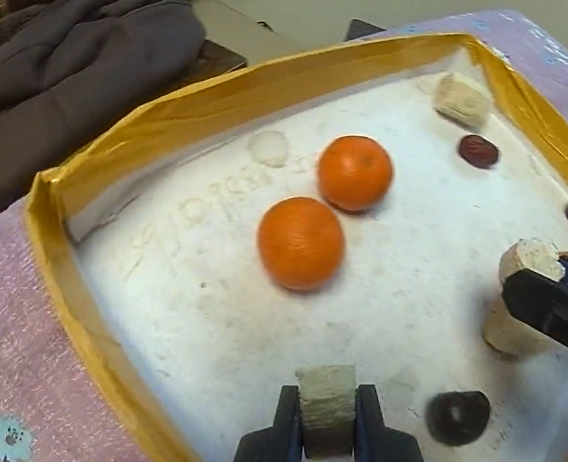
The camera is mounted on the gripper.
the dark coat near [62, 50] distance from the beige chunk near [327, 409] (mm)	639
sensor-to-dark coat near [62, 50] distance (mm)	522
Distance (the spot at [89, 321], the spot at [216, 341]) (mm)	51
